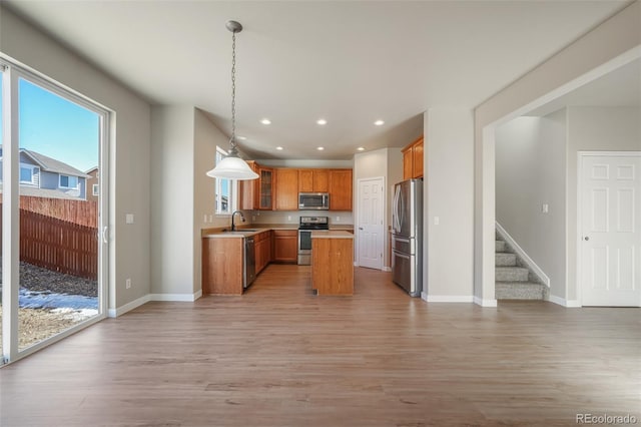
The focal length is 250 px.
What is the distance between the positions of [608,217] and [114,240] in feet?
21.3

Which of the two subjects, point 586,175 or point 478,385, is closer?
point 478,385

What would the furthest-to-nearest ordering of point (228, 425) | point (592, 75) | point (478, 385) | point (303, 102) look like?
point (303, 102)
point (592, 75)
point (478, 385)
point (228, 425)

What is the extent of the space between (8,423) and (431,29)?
12.8 feet

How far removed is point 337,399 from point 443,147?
136 inches

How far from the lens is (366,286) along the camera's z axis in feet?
14.8

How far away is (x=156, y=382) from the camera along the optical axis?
185cm

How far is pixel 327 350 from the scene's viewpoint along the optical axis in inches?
91.0

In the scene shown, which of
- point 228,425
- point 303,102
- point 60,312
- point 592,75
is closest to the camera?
point 228,425

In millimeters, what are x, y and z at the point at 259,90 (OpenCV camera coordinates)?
(-750, -1518, 3145)

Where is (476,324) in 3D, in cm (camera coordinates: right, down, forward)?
(178, 127, 291)

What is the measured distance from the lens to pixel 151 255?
366cm

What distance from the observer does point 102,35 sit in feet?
7.23

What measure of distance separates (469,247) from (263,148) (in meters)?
4.63

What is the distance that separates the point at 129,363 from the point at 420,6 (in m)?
3.60

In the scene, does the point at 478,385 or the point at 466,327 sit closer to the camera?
the point at 478,385

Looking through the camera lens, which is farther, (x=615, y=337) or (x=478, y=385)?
(x=615, y=337)

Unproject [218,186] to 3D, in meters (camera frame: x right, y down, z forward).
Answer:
(-1.99, -0.52, 4.97)

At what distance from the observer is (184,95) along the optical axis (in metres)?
3.34

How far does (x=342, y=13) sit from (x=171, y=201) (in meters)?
3.20

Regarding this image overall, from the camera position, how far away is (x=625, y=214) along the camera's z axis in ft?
11.5

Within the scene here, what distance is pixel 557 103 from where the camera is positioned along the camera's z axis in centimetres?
339

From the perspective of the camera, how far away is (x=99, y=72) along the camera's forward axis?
2799mm
